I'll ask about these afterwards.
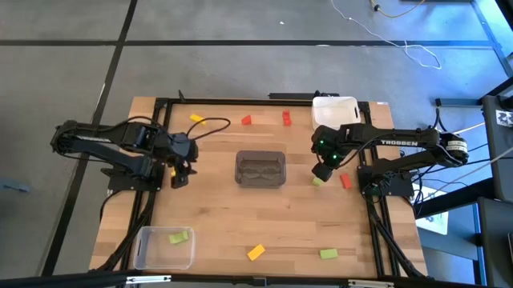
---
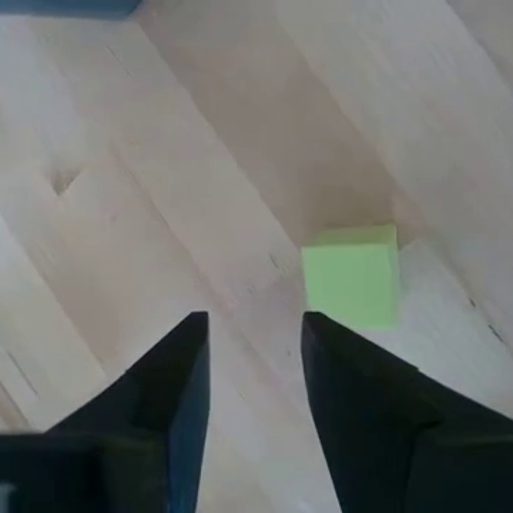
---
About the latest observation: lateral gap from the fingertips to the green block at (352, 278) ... 39 millimeters right
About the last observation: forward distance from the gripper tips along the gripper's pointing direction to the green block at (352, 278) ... 56 millimeters
